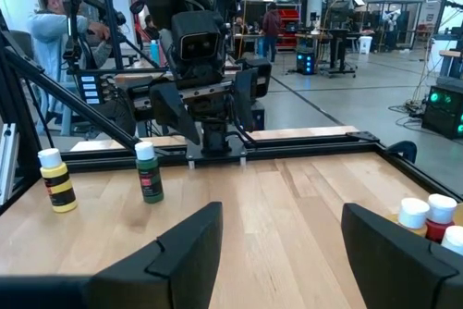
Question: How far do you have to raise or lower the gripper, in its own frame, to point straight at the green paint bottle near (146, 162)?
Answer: down by 10.8cm

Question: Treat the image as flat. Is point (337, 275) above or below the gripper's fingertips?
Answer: below

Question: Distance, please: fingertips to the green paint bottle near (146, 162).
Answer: about 40.9cm

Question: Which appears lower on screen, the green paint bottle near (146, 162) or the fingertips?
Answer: the fingertips

